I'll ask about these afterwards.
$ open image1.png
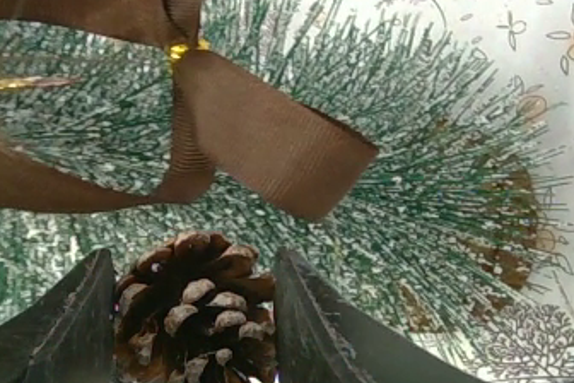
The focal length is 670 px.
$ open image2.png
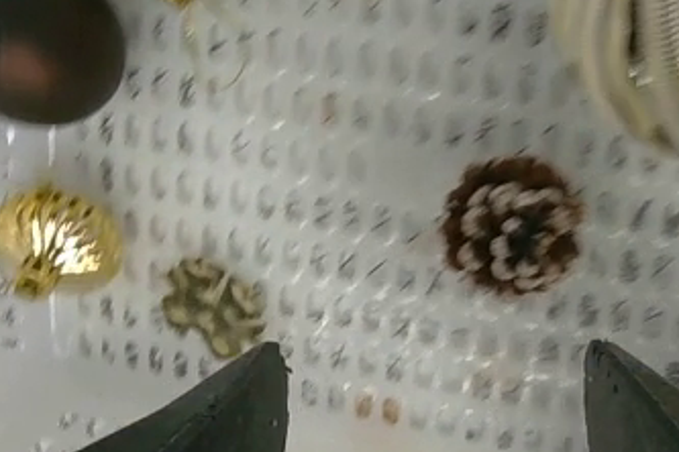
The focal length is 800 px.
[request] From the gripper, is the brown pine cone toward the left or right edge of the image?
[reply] Right
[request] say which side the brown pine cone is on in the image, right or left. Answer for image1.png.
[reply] Left
